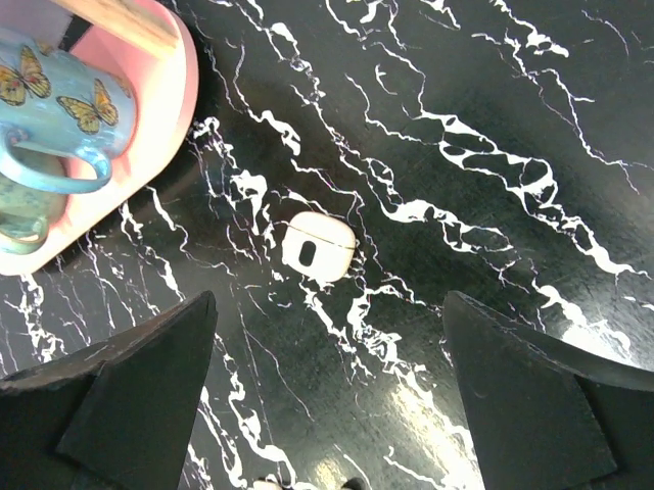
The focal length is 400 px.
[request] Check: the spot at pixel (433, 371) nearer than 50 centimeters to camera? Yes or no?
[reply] Yes
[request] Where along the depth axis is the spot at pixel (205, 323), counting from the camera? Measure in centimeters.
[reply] Approximately 14.0 centimeters
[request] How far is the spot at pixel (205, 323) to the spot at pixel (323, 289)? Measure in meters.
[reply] Approximately 0.168 meters
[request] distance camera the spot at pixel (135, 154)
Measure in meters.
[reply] Approximately 0.364 meters
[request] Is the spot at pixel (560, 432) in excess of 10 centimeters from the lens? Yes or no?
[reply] No
